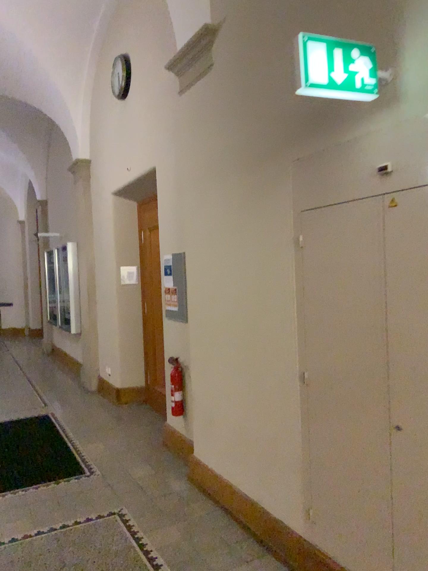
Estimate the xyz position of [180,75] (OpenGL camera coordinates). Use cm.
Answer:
(-24, 153, -355)

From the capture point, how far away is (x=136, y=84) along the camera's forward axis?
4.87 meters

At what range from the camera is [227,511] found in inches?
124

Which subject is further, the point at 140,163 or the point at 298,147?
the point at 140,163

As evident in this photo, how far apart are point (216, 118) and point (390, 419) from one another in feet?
7.18

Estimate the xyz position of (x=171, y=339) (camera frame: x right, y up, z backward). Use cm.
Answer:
(-37, -53, -419)

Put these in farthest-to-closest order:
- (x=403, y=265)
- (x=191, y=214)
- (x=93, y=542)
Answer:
(x=191, y=214) > (x=93, y=542) > (x=403, y=265)

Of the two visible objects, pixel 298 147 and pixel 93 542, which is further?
pixel 93 542

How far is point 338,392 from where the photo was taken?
224 cm

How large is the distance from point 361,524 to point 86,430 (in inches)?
130

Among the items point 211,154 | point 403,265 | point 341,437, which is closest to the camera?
point 403,265

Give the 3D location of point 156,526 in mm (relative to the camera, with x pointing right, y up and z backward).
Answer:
(-364, -1577, -3021)

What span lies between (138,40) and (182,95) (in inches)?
63.2

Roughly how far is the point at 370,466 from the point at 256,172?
65.8 inches

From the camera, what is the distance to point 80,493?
3.48 m

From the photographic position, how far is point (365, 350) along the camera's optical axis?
81.9 inches

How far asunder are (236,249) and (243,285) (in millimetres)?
236

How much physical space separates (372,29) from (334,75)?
0.46 meters

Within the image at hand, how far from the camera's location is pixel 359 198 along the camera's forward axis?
2.07m

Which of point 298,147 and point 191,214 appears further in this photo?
point 191,214

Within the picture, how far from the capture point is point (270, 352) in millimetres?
2750

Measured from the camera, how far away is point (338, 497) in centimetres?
227

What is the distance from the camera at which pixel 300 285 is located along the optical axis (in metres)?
2.49
